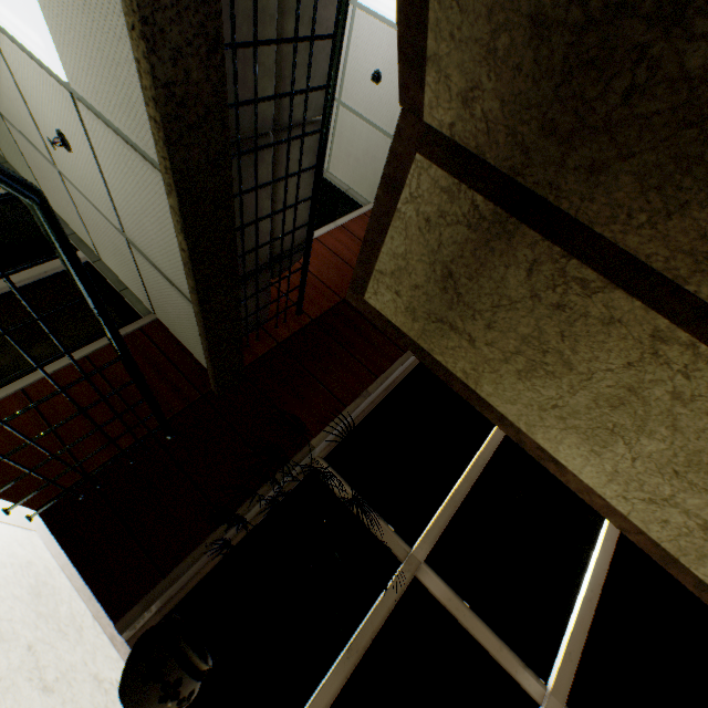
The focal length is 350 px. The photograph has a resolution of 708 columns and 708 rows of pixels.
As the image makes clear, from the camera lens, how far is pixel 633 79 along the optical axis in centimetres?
142

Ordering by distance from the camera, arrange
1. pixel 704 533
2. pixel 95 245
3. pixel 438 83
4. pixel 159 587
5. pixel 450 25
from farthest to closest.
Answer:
pixel 95 245 → pixel 704 533 → pixel 159 587 → pixel 438 83 → pixel 450 25

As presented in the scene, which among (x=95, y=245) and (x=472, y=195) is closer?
(x=472, y=195)

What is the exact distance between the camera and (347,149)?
5.17 metres

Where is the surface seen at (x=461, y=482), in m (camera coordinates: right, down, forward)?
(1.05, 1.26, 3.45)

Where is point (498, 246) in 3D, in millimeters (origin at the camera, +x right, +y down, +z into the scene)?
(1087, -812, 2666)

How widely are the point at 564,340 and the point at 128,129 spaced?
307 centimetres

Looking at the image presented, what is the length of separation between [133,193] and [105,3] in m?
0.99

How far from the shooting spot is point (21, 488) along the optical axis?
257cm

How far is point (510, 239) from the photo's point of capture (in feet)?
8.46

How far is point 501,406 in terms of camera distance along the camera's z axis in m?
3.54

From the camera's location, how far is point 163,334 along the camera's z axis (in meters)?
3.48

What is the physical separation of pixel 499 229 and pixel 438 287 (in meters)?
0.78

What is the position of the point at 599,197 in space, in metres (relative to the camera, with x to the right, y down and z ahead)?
(1.35, -0.87, 1.96)

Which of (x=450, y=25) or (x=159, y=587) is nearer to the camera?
(x=450, y=25)

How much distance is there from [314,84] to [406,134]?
789 millimetres

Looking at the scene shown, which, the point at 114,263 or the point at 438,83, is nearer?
the point at 438,83

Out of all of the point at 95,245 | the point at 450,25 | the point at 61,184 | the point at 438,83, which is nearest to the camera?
the point at 450,25

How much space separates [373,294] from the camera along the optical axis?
390 centimetres

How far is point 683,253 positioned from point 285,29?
238 cm

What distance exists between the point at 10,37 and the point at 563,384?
4.44 m

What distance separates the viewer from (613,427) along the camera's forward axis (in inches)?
112

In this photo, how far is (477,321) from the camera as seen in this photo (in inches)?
125
